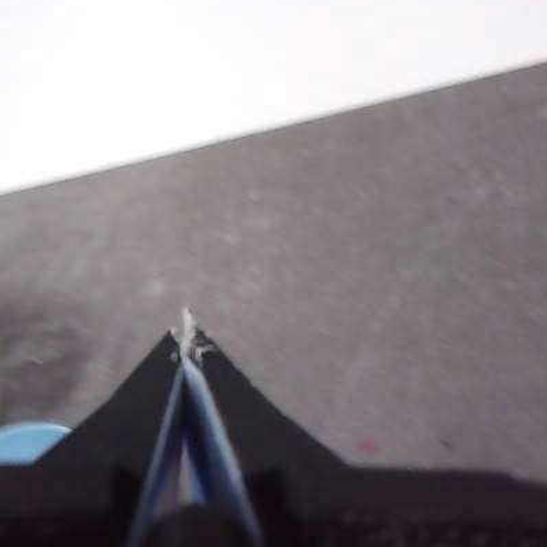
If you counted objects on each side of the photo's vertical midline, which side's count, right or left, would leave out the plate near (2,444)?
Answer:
Right.
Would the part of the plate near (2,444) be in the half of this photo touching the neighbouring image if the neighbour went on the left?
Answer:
Yes.
